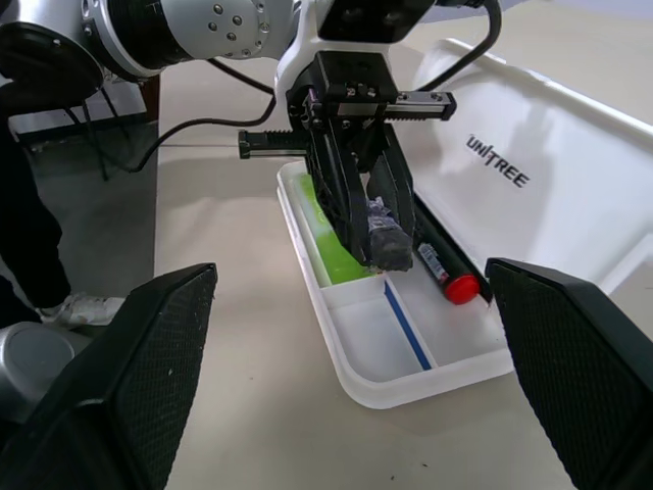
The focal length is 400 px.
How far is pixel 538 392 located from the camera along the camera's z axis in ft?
0.26

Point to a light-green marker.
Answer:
(332,240)

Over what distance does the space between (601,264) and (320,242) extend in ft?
0.46

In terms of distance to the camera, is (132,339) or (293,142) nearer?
(132,339)

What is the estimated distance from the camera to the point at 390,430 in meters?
0.17

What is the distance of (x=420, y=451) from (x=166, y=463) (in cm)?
12.7

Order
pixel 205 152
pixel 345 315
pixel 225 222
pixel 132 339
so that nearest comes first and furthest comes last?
pixel 132 339
pixel 345 315
pixel 225 222
pixel 205 152

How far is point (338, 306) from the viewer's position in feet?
0.73

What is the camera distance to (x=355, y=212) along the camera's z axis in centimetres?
16.6

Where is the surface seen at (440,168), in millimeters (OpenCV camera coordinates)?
(79, -50, 265)

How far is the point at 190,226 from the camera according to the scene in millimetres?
292

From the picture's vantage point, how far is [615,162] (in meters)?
0.16

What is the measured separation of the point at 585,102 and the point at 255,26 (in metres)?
0.17

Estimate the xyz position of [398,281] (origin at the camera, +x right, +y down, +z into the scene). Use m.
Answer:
(0.046, 0.022, 0.239)

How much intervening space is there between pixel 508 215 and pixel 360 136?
8.9 centimetres

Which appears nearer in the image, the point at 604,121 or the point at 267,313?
the point at 604,121

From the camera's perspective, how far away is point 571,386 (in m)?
0.07

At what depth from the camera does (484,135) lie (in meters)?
0.23

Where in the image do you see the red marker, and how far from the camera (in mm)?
(446, 270), 214 mm
